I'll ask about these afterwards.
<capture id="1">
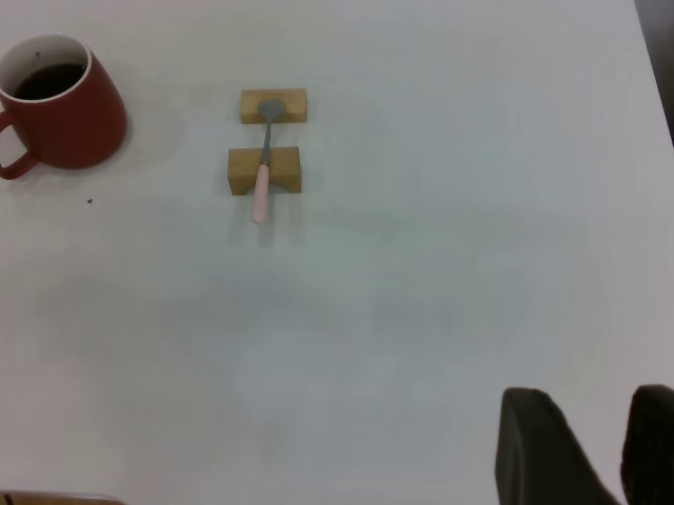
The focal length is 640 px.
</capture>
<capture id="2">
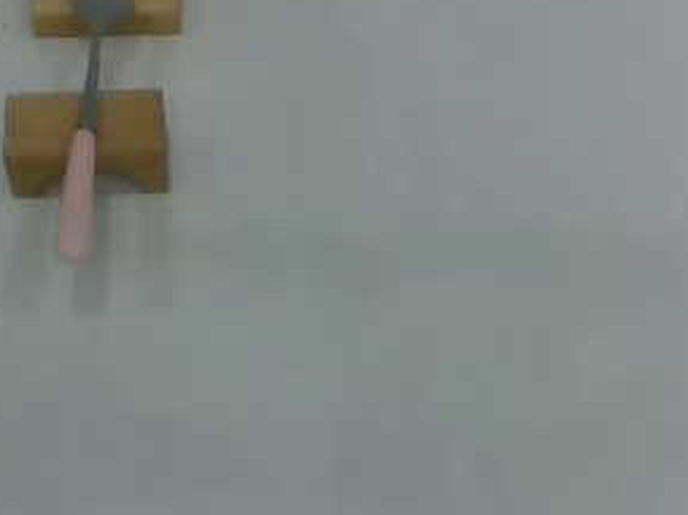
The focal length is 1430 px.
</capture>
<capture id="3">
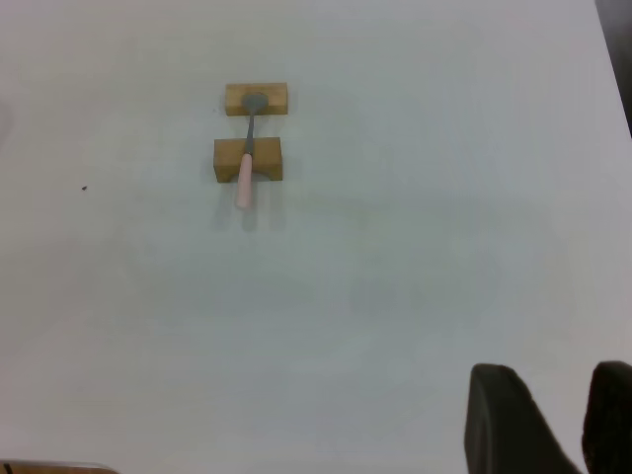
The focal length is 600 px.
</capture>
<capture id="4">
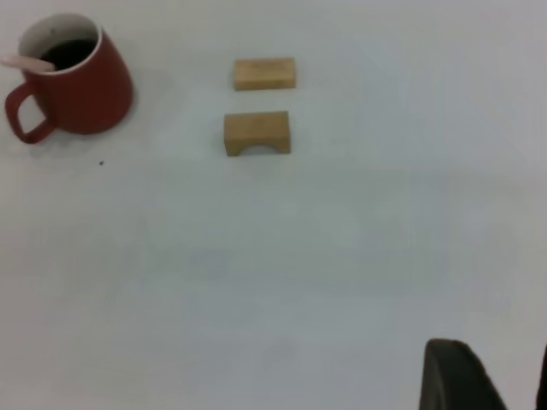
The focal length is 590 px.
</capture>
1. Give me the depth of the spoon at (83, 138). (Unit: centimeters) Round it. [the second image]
Approximately 55 centimeters.
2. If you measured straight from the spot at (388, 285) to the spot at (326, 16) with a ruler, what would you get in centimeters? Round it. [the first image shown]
Roughly 32 centimeters in a straight line.
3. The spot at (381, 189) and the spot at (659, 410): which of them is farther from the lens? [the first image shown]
The spot at (381, 189), it's more distant.
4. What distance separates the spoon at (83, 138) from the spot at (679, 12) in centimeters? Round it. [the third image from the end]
~27 centimeters
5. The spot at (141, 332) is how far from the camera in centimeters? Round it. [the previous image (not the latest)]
It's 50 centimeters away.
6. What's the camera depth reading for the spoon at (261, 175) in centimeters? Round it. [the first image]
It's 55 centimeters away.
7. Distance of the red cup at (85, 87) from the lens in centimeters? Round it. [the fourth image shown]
I'd estimate 55 centimeters.
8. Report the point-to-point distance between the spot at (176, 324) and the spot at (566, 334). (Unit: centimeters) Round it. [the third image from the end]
About 15 centimeters apart.
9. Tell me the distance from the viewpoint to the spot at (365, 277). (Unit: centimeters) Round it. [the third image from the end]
56 centimeters.
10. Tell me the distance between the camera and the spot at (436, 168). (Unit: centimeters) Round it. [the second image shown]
I'd say 59 centimeters.
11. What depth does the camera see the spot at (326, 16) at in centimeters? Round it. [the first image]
69 centimeters or so.
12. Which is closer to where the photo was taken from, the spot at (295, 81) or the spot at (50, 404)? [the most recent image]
The spot at (50, 404) is the nearer one.
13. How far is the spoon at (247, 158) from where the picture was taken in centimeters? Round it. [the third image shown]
Roughly 55 centimeters.
